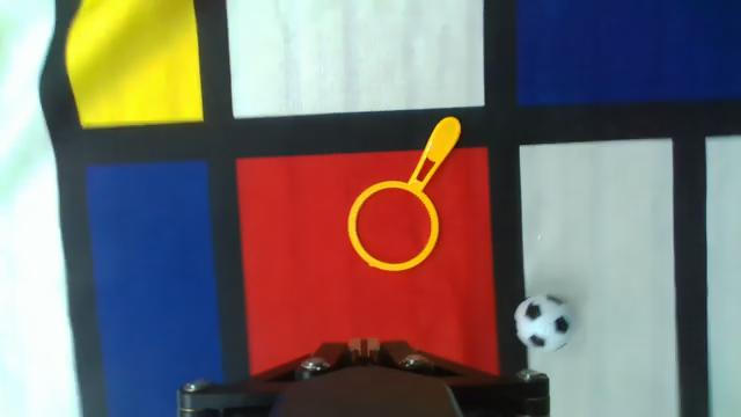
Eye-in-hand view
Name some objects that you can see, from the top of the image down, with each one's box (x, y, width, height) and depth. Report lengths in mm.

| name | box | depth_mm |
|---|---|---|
| yellow magnifying glass | [349, 117, 112, 154] | 351 |
| small soccer ball | [515, 295, 57, 57] | 337 |

